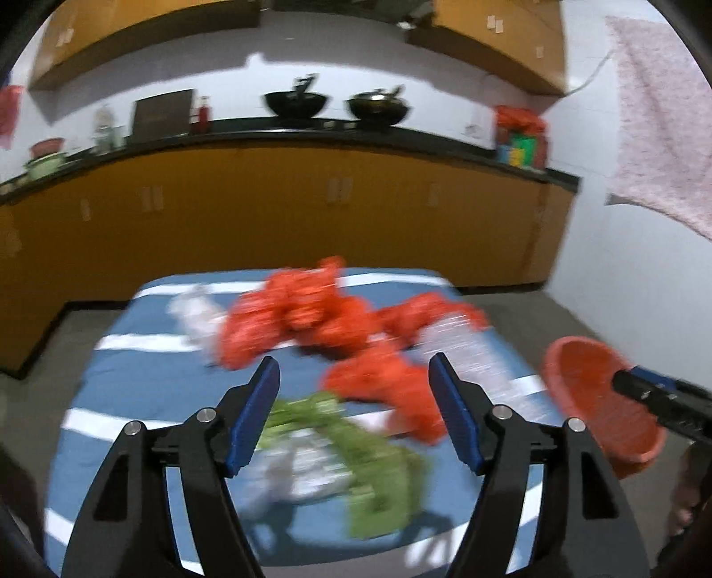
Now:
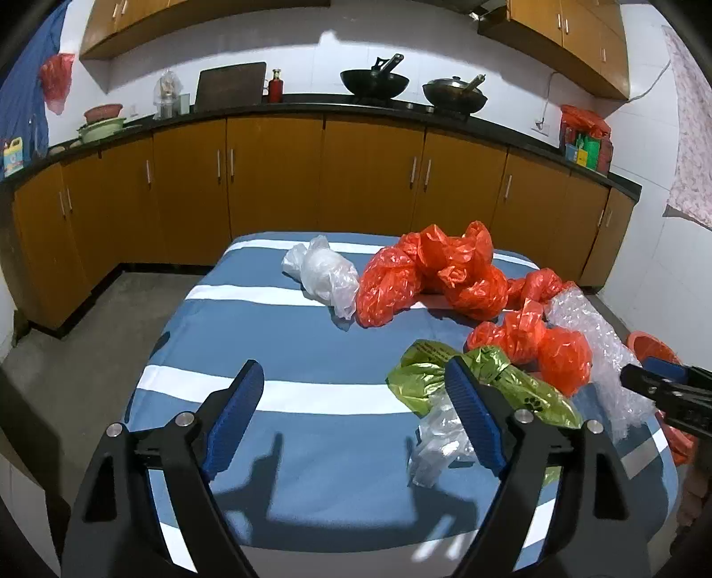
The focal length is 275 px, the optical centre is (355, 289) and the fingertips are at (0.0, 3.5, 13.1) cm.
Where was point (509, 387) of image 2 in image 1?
[337, 433]
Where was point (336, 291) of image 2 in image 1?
[203, 338]
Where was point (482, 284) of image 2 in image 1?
[337, 322]
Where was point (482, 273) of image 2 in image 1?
[336, 311]
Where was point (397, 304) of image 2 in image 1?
[257, 347]
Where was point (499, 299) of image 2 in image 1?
[361, 335]
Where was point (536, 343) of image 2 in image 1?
[386, 382]
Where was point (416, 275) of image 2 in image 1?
[275, 316]
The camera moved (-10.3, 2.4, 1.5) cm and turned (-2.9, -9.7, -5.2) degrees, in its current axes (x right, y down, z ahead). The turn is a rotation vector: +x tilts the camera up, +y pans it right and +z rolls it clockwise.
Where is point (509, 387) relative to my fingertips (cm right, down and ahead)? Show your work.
In image 1: (337, 433)
Lens distortion: too large to triangulate
Estimated depth: about 16.6 cm
Right of the camera: about 11.1 cm
Down from the camera: about 7.1 cm
Offset = (right, down, depth) - fingertips = (11.1, 7.1, 16.6) - (0.0, 3.5, 13.1) = (11.1, 3.6, 3.5) cm
Between the fingers? no
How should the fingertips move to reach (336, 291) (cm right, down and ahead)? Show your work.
In image 1: (203, 338)
Lens distortion: too large to triangulate
Estimated depth: about 25.5 cm
Right of the camera = (x - centre x) * depth / focal length = (336 - 355) * 25.5 / 275 = -1.8 cm
Down from the camera = (y - centre y) * depth / focal length = (291 - 289) * 25.5 / 275 = 0.2 cm
Offset = (right, down, depth) - fingertips = (-1.8, 0.2, 25.5) - (0.0, 3.5, 13.1) = (-1.8, -3.3, 12.4) cm
Between the fingers? no
